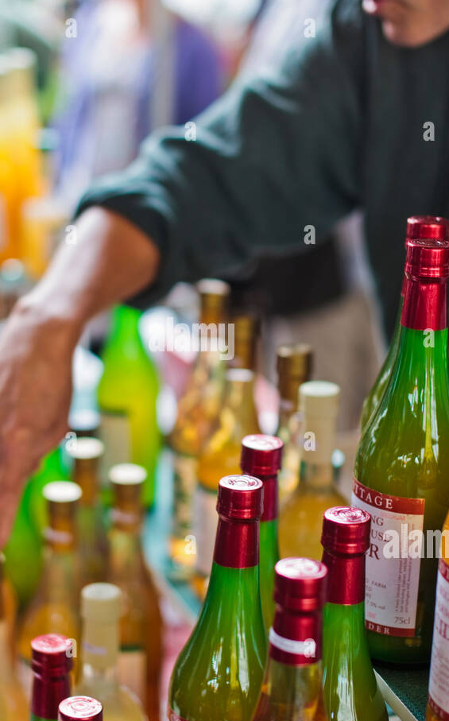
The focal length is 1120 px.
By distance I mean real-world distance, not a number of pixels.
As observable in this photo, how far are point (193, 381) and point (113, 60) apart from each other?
2.23 meters

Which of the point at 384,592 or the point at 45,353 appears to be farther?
the point at 45,353

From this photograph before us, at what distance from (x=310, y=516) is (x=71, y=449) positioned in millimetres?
310

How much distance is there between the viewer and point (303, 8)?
9.48ft

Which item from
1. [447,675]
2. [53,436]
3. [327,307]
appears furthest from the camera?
[327,307]

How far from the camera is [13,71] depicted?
270 centimetres

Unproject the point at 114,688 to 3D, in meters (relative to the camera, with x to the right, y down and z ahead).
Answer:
(-0.11, 0.33, 1.13)

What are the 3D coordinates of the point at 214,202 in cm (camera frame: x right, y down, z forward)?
(-1, -20, 144)

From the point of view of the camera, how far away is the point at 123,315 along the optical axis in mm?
2026

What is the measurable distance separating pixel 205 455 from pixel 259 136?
1.42 ft

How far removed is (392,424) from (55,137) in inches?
136

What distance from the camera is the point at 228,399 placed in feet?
5.07

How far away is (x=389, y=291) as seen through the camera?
1408 millimetres

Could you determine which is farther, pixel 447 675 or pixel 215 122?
pixel 215 122

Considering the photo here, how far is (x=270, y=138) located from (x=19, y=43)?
7.83 feet

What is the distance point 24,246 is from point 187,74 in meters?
1.28

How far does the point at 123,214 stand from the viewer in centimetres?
133

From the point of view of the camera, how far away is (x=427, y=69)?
1273mm

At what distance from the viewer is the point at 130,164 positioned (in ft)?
11.6

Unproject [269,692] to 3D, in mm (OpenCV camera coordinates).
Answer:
(29, 215, 724)

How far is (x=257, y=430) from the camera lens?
1.54 meters

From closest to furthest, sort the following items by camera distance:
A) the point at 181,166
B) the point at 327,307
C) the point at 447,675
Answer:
the point at 447,675, the point at 181,166, the point at 327,307

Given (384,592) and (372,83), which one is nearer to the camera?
(384,592)
